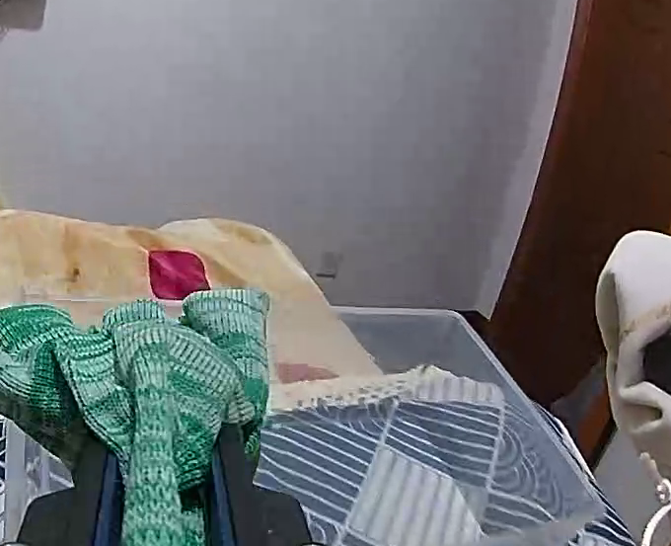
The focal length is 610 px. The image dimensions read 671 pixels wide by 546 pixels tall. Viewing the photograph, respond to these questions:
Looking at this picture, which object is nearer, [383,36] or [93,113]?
[93,113]

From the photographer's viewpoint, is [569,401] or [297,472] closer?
[297,472]

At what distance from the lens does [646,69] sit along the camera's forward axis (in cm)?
190.3

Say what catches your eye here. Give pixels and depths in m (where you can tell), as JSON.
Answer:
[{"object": "clear rectangular plastic bin", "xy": [421, 433]}, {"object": "ribbed green knitted glove", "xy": [157, 403], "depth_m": 0.107}]

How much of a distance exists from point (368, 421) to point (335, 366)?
45 millimetres

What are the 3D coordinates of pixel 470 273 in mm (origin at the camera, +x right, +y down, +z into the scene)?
(568, -3, 2501)

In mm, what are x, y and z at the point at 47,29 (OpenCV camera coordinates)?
(-669, -612, 1278)

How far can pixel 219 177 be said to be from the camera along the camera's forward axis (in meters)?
1.711

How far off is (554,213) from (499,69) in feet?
1.885

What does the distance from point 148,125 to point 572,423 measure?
5.036 feet

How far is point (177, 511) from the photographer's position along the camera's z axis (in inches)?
3.59

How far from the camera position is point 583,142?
2.156 m

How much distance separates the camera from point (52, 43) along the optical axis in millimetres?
1300

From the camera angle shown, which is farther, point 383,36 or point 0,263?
point 383,36

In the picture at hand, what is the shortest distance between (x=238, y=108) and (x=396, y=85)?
56.4 cm

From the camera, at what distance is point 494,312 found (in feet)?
8.206

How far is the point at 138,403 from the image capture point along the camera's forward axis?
10.7 cm

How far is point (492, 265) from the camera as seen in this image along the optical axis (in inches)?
99.19
